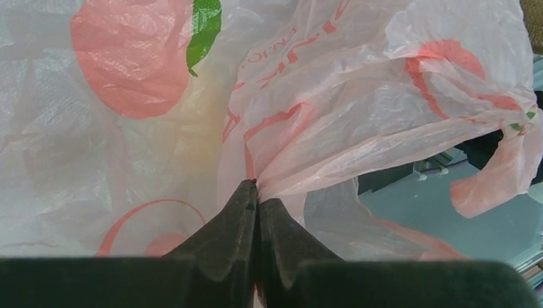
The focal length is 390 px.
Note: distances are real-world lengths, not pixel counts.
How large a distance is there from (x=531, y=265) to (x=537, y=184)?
2.125ft

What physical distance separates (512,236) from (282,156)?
78.4cm

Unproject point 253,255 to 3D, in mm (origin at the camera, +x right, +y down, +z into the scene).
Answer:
(-4, 23, 90)

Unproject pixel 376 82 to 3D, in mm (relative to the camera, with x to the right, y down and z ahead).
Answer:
(38, -26, 140)

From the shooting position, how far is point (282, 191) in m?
0.125

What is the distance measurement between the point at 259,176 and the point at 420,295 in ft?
0.345

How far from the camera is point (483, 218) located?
66.5cm

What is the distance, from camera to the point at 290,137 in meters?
0.136

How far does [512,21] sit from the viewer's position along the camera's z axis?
168 mm

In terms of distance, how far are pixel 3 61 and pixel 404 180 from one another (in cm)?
46.2

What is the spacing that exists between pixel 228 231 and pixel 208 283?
0.166 feet

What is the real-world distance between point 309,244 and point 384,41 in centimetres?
8.7

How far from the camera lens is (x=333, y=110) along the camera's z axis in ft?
0.447

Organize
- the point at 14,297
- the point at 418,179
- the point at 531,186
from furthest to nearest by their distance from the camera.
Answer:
the point at 418,179
the point at 531,186
the point at 14,297

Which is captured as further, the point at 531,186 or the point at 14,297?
the point at 531,186

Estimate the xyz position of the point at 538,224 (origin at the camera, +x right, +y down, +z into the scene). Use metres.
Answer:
(0.529, 0.140, 0.773)

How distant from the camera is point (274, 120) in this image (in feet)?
0.470

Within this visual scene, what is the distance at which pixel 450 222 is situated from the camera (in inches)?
24.63

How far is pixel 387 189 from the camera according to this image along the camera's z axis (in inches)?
20.31

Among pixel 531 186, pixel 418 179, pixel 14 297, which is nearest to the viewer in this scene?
pixel 14 297

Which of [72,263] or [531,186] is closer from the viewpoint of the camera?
[72,263]

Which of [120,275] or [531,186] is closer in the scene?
[120,275]

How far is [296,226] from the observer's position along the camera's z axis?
0.098m
